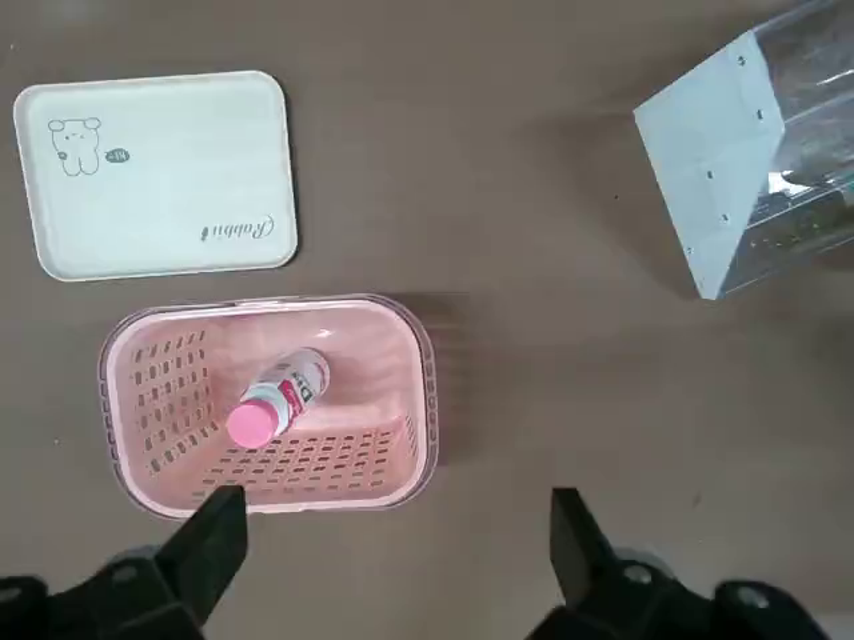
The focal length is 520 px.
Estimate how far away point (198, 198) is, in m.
0.602
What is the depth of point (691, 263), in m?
0.611
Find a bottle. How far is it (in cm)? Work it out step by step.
Position in the image: (295, 380)
Edge pixels: (258, 378), (296, 416)
Apparent size = √((296 - 258)² + (416 - 378)²) = 54 px
Physical size ≈ 5.1 cm
Depth = focal length · physical size / apparent size = 520 · 5.1 / 54 = 49.1 cm
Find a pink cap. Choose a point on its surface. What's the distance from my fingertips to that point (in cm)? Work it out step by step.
Where the fingertips would meet: at (402, 495), depth ≈ 15.6 cm
Pink cap: at (254, 420), depth ≈ 43.3 cm
Ahead = object depth - fingertip depth = 43.3 - 15.6 = 27.7 cm
Right of the fingertips ≈ -13.9 cm
Down from the fingertips ≈ 2.8 cm
Straight-line distance = √(ahead² + right² + down²) = √(27.7² + (-13.9)² + 2.8²) = 31.1 cm
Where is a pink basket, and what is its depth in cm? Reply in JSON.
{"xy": [179, 366], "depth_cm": 55.8}
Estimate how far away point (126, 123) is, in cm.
59.0
